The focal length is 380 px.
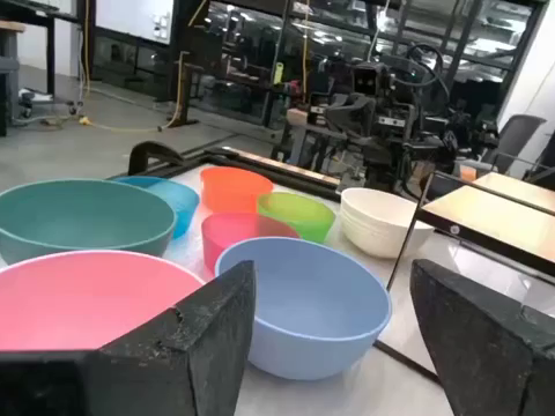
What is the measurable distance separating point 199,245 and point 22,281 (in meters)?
0.237

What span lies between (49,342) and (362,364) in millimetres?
253

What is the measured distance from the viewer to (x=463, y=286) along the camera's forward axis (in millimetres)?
82

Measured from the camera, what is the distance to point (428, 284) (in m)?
0.090

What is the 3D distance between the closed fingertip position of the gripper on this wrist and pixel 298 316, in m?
0.271

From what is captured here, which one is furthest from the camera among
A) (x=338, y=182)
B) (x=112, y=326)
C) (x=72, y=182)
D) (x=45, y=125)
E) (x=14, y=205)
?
(x=45, y=125)

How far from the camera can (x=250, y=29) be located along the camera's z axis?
447.3 cm

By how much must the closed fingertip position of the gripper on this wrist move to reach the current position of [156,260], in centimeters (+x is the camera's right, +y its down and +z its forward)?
(-11.0, 2.1, 18.7)

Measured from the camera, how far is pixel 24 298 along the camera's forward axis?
0.845 ft

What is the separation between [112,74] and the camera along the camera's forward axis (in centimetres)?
491.2

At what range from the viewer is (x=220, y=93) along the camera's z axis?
5106 millimetres

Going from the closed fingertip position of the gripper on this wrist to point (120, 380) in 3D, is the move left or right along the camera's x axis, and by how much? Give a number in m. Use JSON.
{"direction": "left", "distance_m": 0.034}

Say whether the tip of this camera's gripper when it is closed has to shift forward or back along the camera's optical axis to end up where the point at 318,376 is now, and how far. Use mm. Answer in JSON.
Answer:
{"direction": "forward", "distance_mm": 166}

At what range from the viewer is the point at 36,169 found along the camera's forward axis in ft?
9.497

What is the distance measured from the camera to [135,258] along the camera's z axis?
0.296m

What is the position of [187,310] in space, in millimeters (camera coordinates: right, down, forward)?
(-17, 20, 73)

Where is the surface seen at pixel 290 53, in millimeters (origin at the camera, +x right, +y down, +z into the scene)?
(168, -1883, 4573)

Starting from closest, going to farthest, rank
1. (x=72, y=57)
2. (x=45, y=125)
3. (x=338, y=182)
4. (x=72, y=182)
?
(x=72, y=182) → (x=338, y=182) → (x=45, y=125) → (x=72, y=57)

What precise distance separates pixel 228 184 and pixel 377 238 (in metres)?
0.276

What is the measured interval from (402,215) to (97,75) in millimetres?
5283

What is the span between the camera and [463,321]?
75mm

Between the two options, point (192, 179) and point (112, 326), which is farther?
point (192, 179)

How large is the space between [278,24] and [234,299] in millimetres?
4859

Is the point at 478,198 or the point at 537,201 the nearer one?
the point at 478,198

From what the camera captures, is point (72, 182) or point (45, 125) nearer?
point (72, 182)

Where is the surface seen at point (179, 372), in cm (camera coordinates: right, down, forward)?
(-1.4, 2.4, 5.6)

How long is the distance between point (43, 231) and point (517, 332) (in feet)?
1.343
